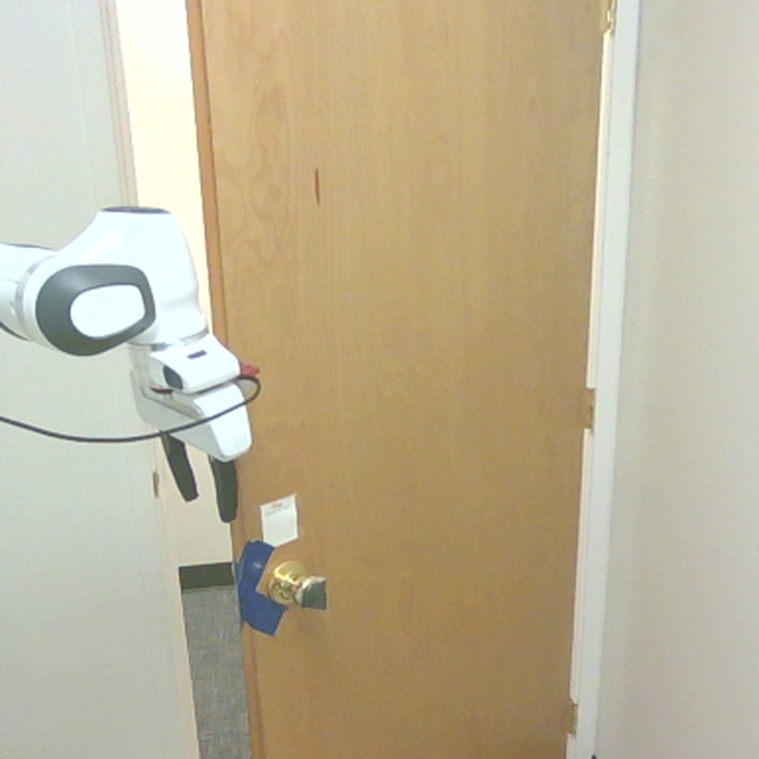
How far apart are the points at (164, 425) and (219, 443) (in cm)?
12.6
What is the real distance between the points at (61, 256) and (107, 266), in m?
0.041
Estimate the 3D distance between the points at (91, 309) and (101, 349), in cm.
4.0
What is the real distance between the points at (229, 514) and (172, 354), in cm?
19.8
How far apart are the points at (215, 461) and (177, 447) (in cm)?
10.1
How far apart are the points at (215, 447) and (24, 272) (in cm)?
24.0
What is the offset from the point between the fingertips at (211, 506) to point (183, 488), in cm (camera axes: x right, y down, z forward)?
-3.7, -2.1, 1.3
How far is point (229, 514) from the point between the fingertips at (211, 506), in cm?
4.9
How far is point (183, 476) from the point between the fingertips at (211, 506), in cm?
5.1
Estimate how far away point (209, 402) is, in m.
0.781
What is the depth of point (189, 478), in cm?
94.0
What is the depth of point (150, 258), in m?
0.748
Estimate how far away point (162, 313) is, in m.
0.772
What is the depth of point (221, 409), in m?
0.788
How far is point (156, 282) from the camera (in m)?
0.757
